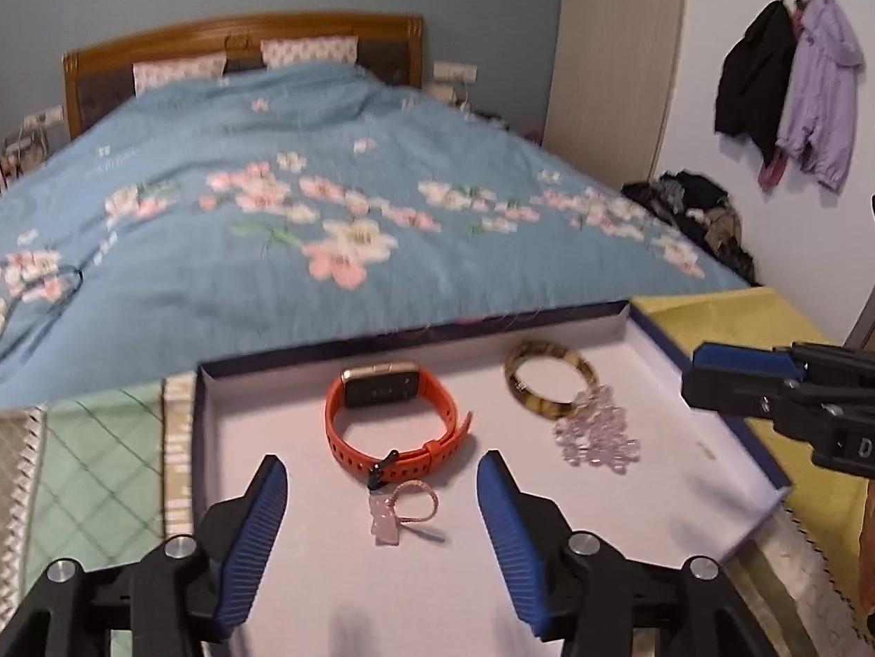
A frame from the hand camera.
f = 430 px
> Is the orange watch too wide for the robot's fingers, which open to 3 cm?
Yes.
> Would carrying the orange watch to the shallow white box tray at pixel (362,645) move it farther from the camera or closer to the camera?
Closer.
> Assuming the orange watch stays put, should the shallow white box tray at pixel (362,645) be carried down or up in the picture to reach it?
Up.
